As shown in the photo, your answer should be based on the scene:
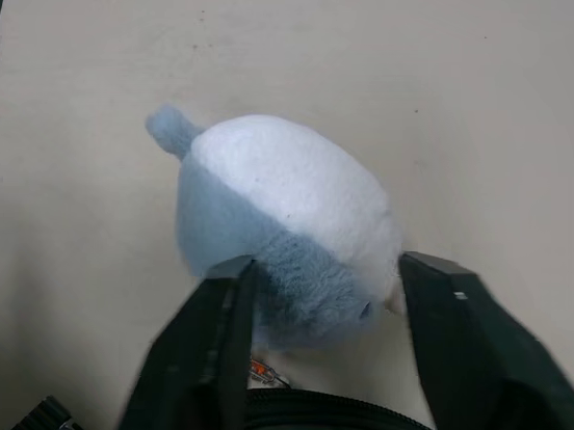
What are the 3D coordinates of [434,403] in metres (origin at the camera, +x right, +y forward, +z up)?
(0.030, 0.082, -0.038)

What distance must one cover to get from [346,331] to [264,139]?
0.056 m

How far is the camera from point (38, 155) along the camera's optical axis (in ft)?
0.602

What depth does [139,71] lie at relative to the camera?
0.216m

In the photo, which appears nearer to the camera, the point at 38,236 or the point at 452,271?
the point at 452,271

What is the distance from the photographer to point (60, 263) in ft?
0.514

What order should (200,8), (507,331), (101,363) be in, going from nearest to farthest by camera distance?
(507,331) → (101,363) → (200,8)

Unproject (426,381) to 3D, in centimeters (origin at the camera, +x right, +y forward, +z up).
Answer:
(3.0, 8.6, -3.5)

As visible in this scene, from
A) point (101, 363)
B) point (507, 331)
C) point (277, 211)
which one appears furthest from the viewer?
point (101, 363)

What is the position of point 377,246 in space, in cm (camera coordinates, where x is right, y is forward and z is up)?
(2.4, 10.7, -0.8)

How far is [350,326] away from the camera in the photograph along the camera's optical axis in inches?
4.27

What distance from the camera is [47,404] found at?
5.04 inches

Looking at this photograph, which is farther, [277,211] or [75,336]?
[75,336]

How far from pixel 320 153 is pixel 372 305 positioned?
0.143ft

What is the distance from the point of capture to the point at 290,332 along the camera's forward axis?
11.0 centimetres

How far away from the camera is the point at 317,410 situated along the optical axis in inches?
5.12

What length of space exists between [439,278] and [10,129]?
201 millimetres

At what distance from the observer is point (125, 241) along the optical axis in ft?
0.533

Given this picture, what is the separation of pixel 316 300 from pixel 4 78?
0.208 m

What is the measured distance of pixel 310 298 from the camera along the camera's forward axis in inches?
4.08

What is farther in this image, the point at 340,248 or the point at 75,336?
the point at 75,336

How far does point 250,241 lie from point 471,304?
0.173 feet

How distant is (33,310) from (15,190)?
5.7 centimetres
